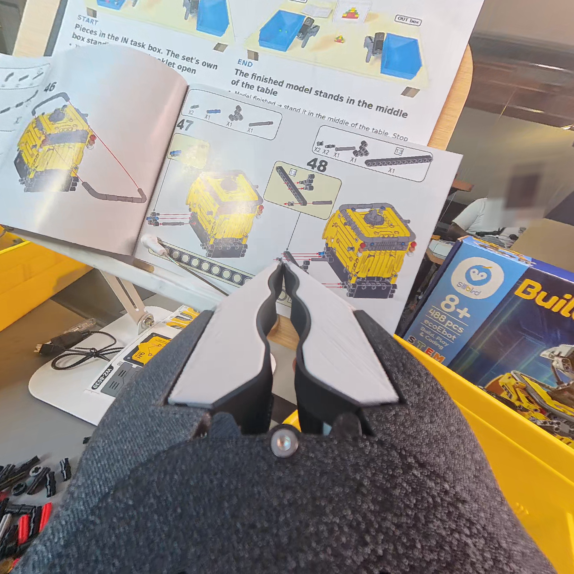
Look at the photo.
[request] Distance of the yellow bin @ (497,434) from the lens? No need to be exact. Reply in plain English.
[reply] 23 cm.
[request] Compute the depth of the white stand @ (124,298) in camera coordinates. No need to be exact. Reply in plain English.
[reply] 27 cm from the camera.
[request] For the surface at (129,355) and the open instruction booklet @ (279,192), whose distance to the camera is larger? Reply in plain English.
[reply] The surface at (129,355) lies farther out.
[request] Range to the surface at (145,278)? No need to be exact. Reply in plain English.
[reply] About 16 cm from the camera.
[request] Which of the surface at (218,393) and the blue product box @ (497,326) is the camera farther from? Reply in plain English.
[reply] It would be the blue product box @ (497,326).
